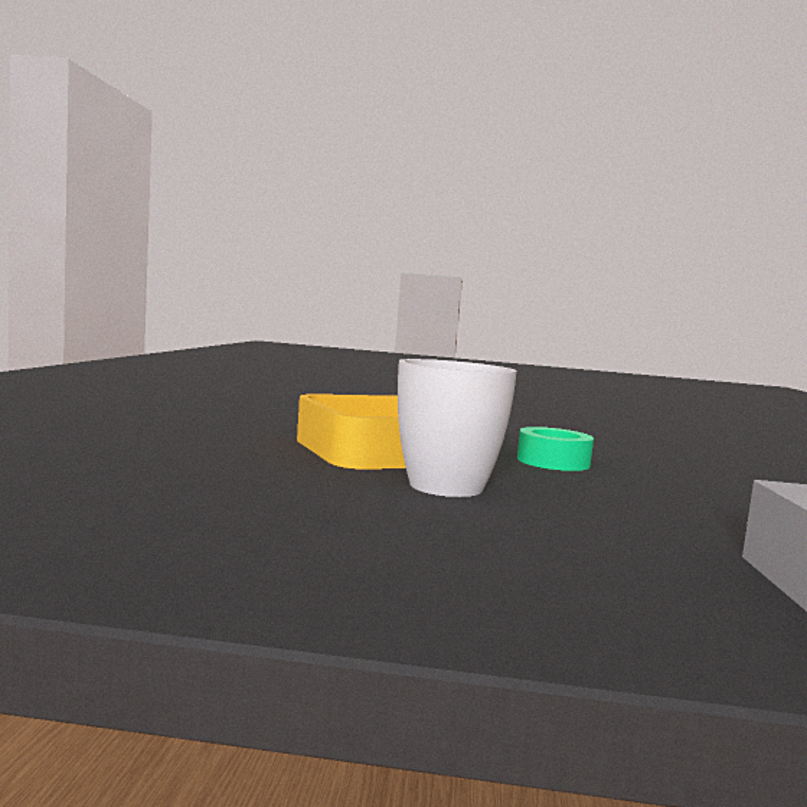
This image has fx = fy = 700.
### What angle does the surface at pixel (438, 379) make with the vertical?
1 degree

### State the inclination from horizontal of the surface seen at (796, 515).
89 degrees

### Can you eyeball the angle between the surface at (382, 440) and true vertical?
0 degrees

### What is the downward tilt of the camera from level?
8 degrees

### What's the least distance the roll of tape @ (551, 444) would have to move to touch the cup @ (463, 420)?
6.7 centimetres

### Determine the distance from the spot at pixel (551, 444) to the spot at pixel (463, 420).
11.9 centimetres

